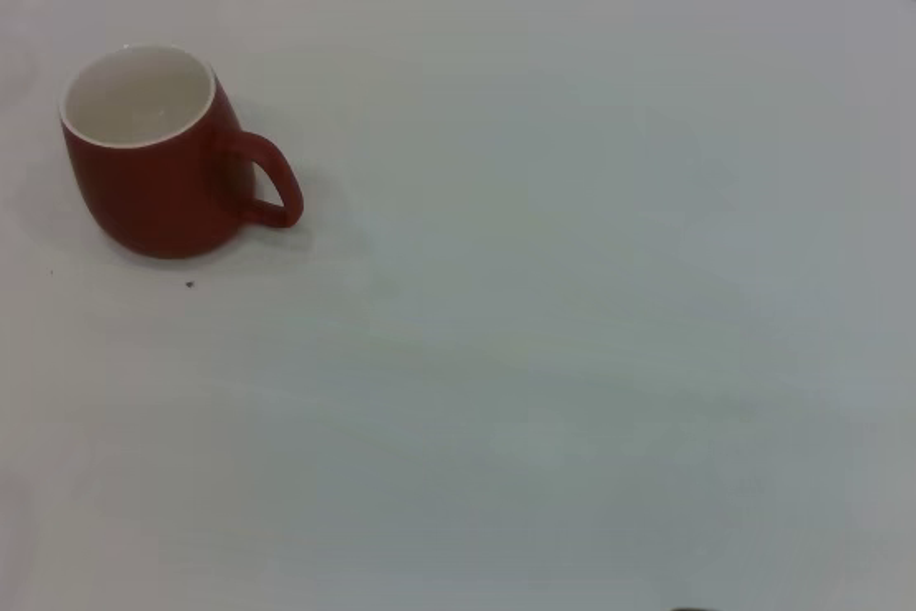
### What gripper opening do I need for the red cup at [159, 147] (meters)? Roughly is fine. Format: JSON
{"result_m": 0.09}

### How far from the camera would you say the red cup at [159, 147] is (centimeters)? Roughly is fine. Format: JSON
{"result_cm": 51}

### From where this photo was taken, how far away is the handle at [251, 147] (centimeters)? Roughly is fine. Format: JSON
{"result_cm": 54}

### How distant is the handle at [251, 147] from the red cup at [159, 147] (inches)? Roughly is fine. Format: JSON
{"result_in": 2}

